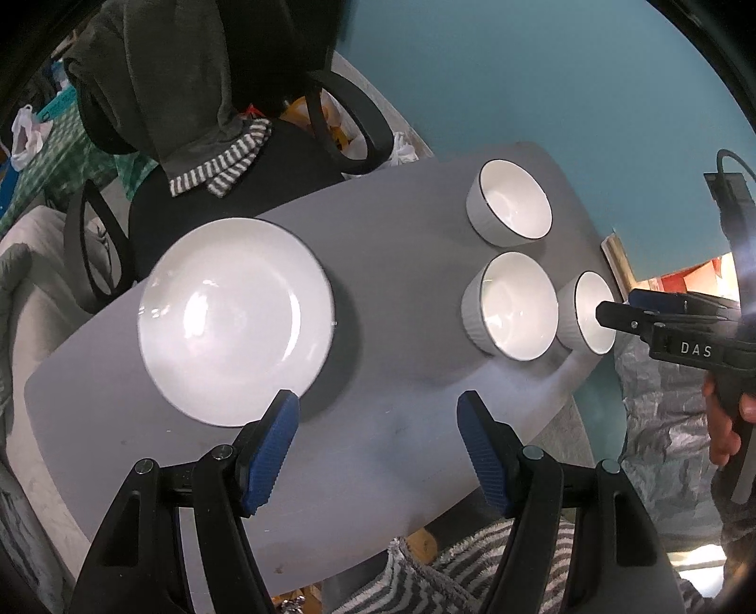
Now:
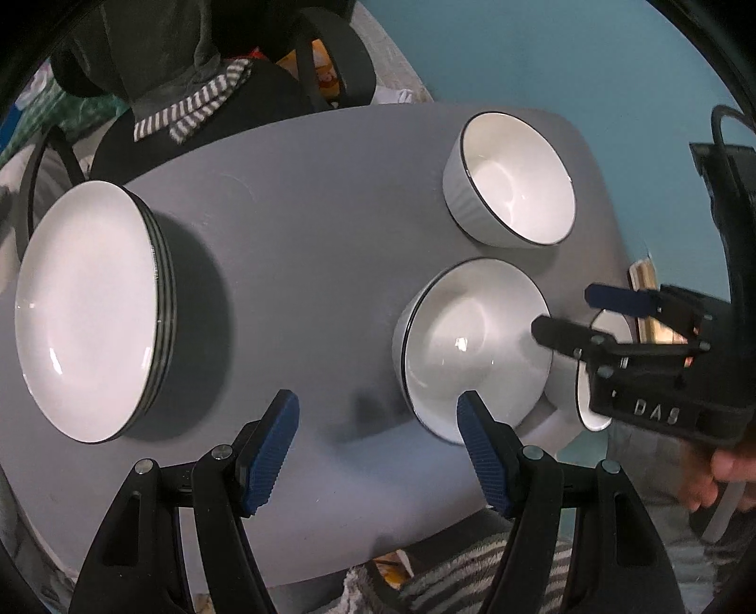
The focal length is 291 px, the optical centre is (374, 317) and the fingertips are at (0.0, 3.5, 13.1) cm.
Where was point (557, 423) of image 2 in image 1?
[573, 364]
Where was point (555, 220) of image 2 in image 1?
[540, 222]
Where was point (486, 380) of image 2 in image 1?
[516, 336]
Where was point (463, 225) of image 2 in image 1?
[483, 235]
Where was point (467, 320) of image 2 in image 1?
[500, 297]
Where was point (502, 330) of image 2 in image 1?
[523, 299]
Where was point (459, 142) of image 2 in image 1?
[477, 182]
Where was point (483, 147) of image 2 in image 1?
[488, 182]
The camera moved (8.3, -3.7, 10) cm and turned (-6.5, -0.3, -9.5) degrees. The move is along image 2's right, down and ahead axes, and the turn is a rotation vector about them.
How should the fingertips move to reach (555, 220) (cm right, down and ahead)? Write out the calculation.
In image 1: (540, 222)
Lens distortion: too large to triangulate
Depth: about 18.5 cm
Right of the camera: about 14.1 cm
Down from the camera: about -7.5 cm
From the fingertips = (right, down, depth) - fingertips = (14.1, -7.5, 18.5) - (0.0, 3.5, 13.1) = (14.1, -11.0, 5.4) cm
Between the fingers? no
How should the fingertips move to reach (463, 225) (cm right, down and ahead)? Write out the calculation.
In image 1: (483, 235)
Lens distortion: too large to triangulate
Depth: about 20.5 cm
Right of the camera: about 6.7 cm
Down from the camera: about -6.9 cm
From the fingertips = (right, down, depth) - fingertips = (6.7, -6.9, 20.5) - (0.0, 3.5, 13.1) = (6.7, -10.4, 7.4) cm
Between the fingers? no
